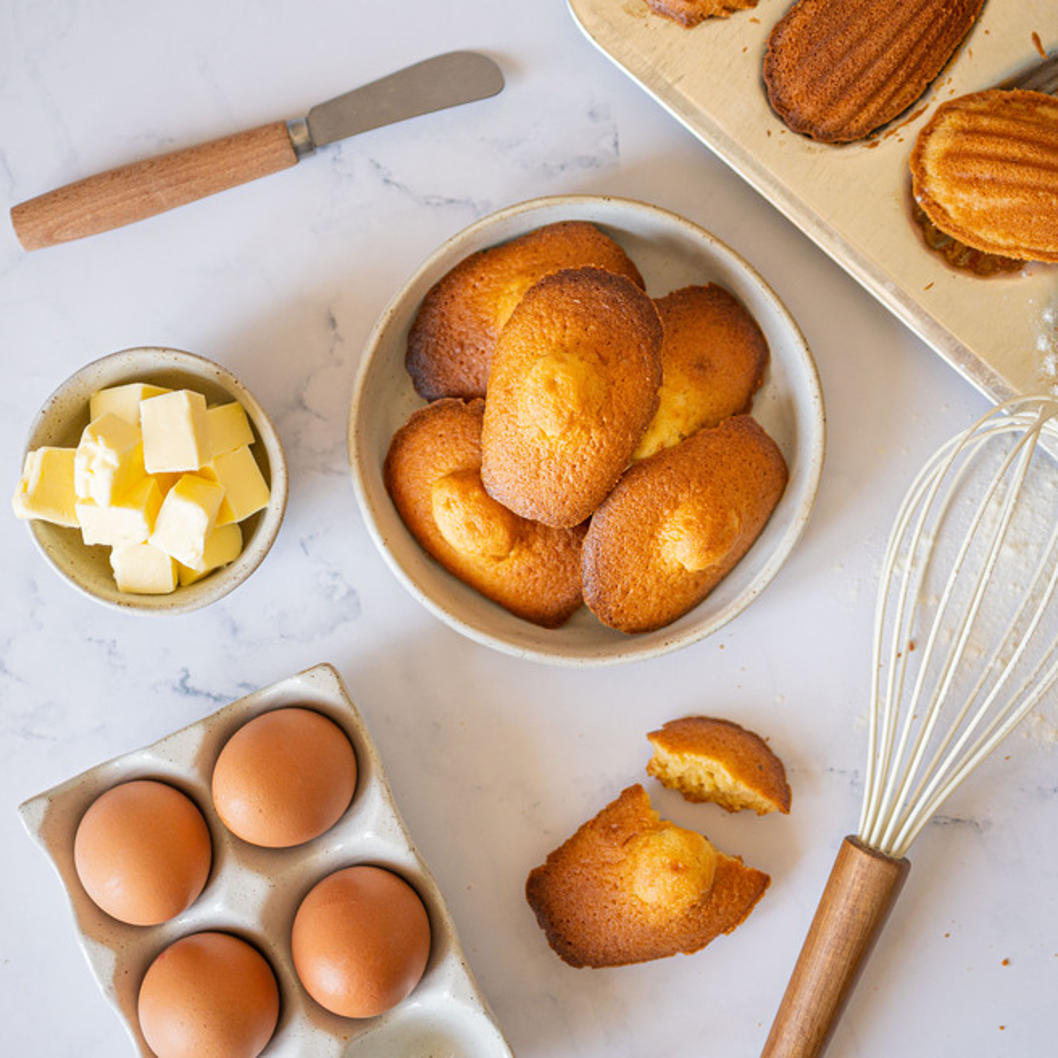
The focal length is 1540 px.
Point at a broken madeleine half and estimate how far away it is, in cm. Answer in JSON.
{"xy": [639, 887], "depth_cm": 47.8}
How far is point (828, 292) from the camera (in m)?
0.505
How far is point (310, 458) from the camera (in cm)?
49.8
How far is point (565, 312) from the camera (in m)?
0.447
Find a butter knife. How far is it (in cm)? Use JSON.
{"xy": [249, 152], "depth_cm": 49.0}
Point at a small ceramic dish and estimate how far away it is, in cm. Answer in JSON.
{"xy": [660, 271], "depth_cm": 49.8}
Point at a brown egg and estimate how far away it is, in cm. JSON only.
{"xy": [360, 941], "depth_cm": 44.3}
